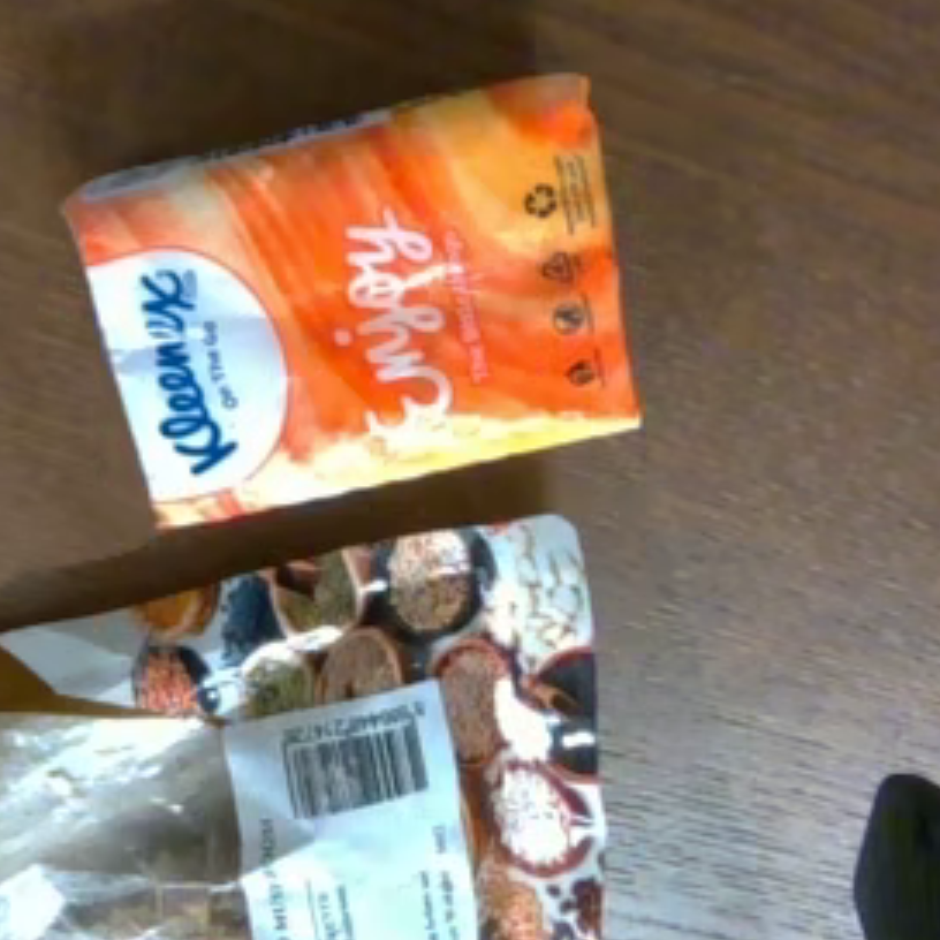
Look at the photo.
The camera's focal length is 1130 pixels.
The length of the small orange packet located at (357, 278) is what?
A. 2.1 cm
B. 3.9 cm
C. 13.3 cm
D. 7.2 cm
D.
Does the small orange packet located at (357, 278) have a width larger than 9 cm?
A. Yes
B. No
B.
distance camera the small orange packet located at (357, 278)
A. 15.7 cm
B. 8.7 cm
A.
